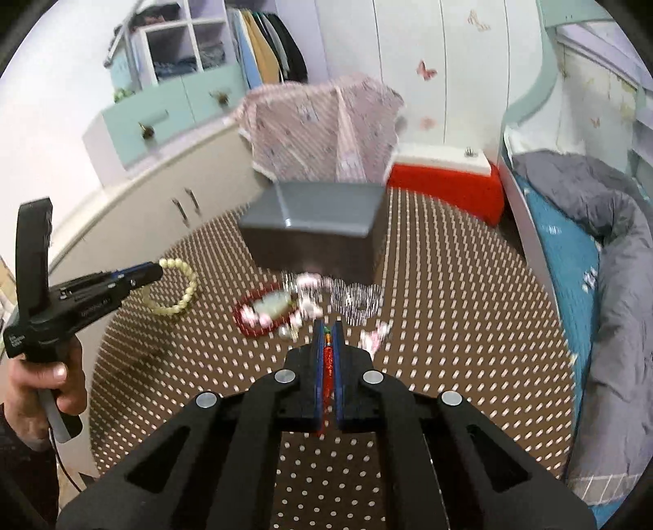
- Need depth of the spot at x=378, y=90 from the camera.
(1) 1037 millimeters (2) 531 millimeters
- 1
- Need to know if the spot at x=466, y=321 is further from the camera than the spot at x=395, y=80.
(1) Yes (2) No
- 2
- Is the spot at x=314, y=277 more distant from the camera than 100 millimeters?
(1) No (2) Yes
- 2
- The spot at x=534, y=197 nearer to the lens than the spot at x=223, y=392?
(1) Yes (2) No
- 2
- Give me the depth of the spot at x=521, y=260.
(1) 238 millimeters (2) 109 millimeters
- 1
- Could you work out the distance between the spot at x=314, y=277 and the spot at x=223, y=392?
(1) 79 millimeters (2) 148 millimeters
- 2
